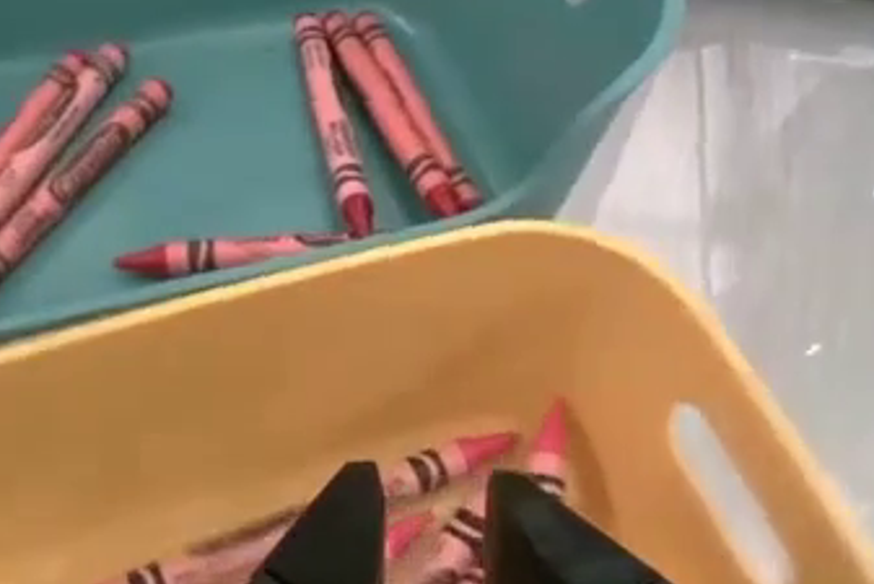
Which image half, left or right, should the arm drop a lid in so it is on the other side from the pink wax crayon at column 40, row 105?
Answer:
Right
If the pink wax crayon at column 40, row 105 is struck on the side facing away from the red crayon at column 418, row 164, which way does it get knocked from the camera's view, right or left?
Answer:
Right
